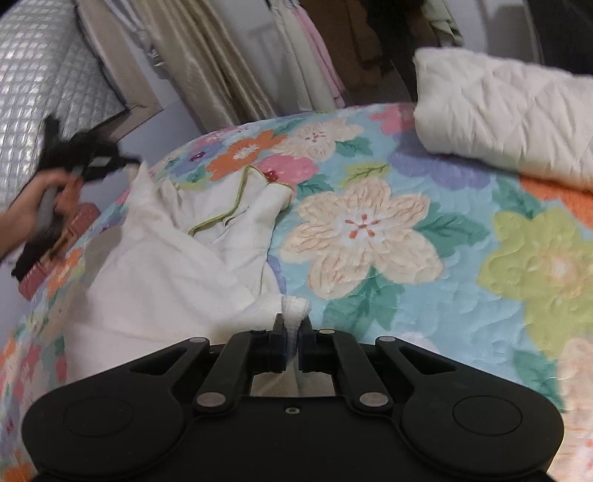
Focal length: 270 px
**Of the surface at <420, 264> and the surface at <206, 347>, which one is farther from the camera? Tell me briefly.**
The surface at <420, 264> is further away.

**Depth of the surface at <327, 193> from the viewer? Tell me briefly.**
I'd say 12.9 inches.

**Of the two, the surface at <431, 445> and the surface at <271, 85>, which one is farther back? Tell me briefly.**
The surface at <271, 85> is more distant.

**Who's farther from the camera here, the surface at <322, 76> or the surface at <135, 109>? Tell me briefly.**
It would be the surface at <135, 109>.

